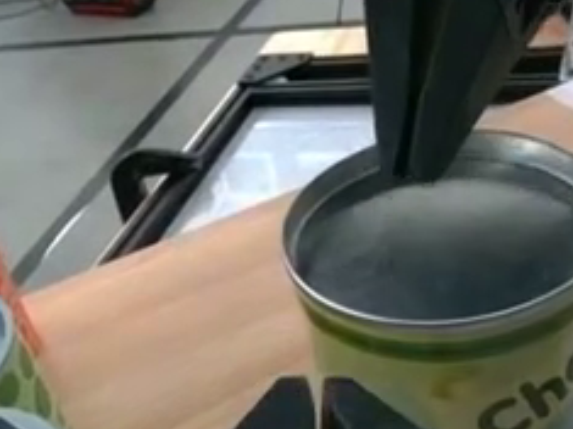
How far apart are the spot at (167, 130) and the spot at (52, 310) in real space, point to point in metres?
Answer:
2.405
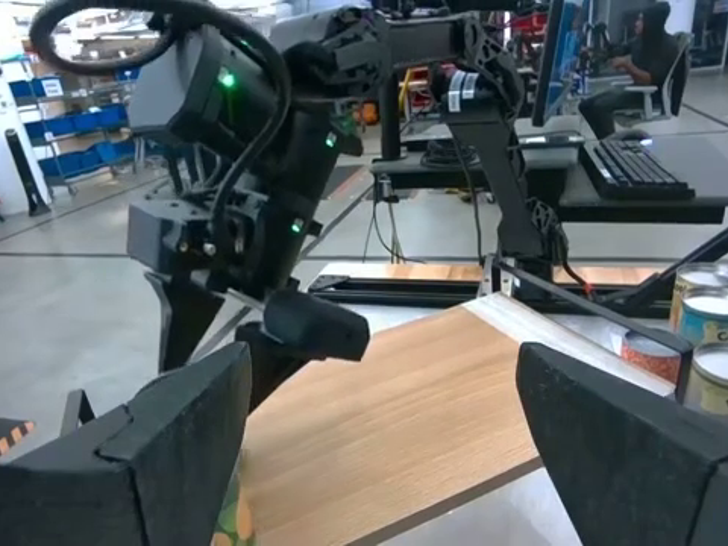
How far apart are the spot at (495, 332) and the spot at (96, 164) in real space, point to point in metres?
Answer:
6.452
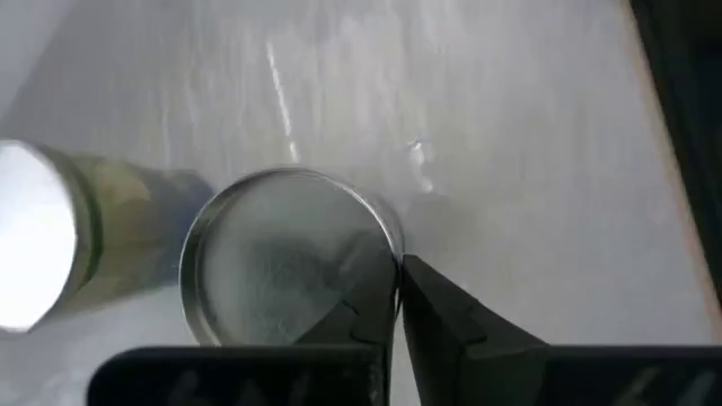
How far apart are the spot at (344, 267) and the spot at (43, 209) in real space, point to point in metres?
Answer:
0.101
